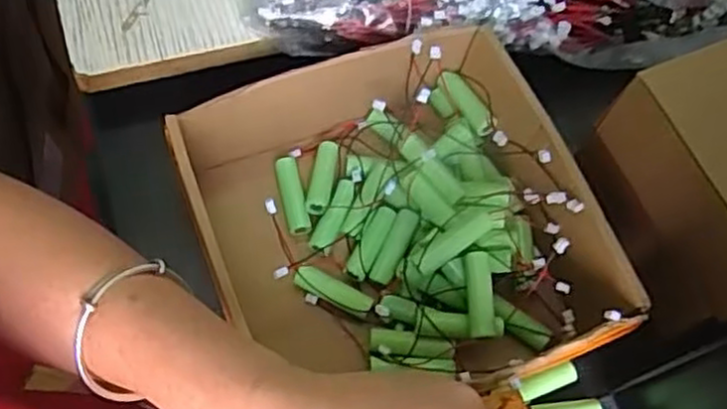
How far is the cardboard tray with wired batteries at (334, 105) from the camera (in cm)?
42.0
